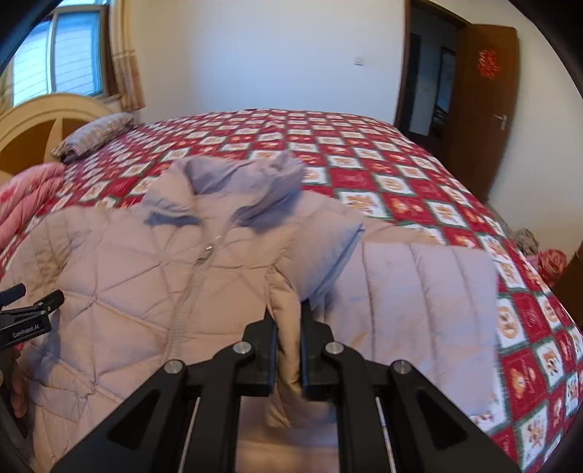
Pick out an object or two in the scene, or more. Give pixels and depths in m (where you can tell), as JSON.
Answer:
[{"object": "brown door", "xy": [484, 108]}, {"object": "jacket", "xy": [145, 276], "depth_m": 0.208}]

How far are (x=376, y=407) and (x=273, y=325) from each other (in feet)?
0.18

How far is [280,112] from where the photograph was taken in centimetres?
102.8

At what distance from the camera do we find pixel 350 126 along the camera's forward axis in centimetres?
80.7

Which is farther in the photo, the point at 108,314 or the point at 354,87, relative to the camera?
the point at 354,87

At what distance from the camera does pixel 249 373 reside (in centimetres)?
6.6

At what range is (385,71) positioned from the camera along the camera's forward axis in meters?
1.45

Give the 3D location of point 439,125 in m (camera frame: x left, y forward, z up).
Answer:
(-2.766, 2.826, 2.202)

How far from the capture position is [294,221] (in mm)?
297

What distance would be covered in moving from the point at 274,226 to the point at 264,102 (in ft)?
6.41

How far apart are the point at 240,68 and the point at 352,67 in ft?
3.32

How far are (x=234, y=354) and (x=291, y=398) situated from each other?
3.1cm

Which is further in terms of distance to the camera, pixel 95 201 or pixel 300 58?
pixel 300 58

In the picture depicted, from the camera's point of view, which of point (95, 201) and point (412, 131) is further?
point (412, 131)

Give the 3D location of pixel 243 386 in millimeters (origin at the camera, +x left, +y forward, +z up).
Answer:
(13, 62, -45)

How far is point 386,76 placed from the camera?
148.0 centimetres

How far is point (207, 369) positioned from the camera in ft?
0.22

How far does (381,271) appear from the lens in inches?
7.75
